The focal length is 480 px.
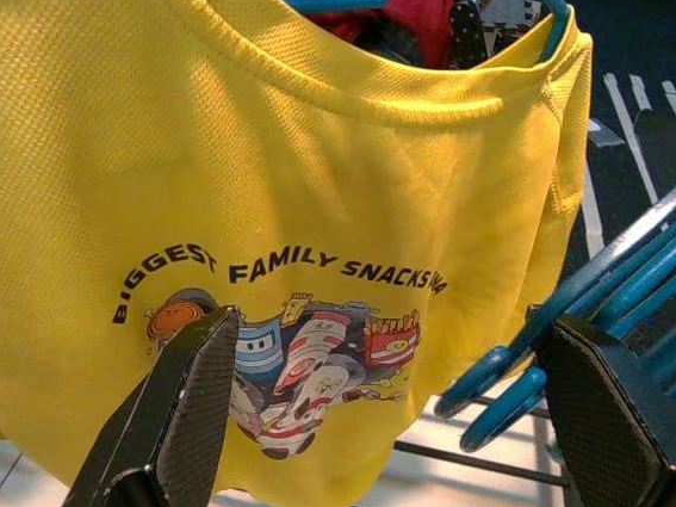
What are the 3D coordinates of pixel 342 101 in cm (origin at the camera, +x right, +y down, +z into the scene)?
(0.2, -6.0, 19.3)

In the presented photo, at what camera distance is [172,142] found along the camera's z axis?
0.18 m

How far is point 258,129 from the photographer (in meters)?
0.19

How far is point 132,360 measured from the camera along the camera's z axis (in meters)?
0.26

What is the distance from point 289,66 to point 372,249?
0.386ft

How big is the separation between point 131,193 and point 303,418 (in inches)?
10.31

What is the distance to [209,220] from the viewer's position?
21.6 cm

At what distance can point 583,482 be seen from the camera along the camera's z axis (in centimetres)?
8.7

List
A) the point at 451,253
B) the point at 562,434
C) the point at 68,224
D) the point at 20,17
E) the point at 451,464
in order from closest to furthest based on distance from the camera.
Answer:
1. the point at 562,434
2. the point at 20,17
3. the point at 68,224
4. the point at 451,253
5. the point at 451,464

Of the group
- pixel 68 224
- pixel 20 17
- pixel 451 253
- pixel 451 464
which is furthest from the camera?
pixel 451 464

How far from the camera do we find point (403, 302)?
311 millimetres

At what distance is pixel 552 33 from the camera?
9.63 inches

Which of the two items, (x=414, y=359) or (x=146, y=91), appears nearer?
(x=146, y=91)

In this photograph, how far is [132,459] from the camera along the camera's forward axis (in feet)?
0.22

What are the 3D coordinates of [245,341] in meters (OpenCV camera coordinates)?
(-0.057, 0.055, 0.297)

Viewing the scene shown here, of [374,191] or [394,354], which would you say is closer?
[374,191]

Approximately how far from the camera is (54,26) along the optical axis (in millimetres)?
139

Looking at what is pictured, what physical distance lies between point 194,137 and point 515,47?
17.5 centimetres

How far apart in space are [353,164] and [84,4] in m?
0.12

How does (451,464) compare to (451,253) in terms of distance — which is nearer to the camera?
(451,253)

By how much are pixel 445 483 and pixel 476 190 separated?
691 millimetres

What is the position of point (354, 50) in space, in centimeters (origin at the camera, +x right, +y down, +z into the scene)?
(0.6, -7.8, 18.6)
